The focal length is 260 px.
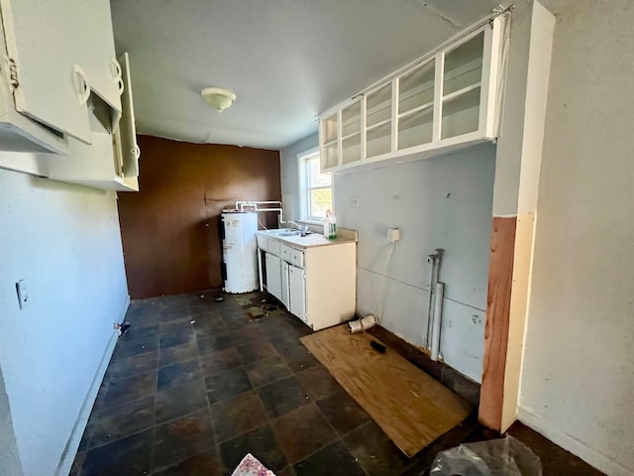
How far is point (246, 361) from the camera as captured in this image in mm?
2223

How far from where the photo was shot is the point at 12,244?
1.09 meters

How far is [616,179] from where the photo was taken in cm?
116

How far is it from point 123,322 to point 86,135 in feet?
9.20

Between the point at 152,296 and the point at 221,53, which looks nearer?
the point at 221,53

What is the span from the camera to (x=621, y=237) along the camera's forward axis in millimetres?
1159

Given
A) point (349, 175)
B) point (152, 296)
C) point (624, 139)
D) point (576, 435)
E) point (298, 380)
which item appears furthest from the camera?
point (152, 296)

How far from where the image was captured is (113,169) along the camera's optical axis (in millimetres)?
1399

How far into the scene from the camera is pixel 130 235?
141 inches

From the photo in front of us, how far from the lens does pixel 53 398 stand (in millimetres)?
1280

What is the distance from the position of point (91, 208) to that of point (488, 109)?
2.99 metres

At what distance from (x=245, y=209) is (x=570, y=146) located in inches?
149

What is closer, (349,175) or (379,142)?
(379,142)

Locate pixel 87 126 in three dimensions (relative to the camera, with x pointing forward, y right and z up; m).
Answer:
(0.82, -0.71, 0.35)

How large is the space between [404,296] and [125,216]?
3.63 metres

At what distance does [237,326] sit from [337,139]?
2183mm

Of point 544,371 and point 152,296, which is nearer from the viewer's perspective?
point 544,371

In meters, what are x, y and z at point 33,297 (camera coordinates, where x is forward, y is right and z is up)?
(1.20, -1.29, -0.27)

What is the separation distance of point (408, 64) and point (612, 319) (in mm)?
1753

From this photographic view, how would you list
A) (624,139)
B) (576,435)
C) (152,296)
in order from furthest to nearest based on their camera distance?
(152,296), (576,435), (624,139)

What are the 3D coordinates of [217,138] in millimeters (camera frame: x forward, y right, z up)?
(3619, -1365, 1365)

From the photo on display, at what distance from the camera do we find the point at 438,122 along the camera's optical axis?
1.55 meters

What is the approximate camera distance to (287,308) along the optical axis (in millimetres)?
3115
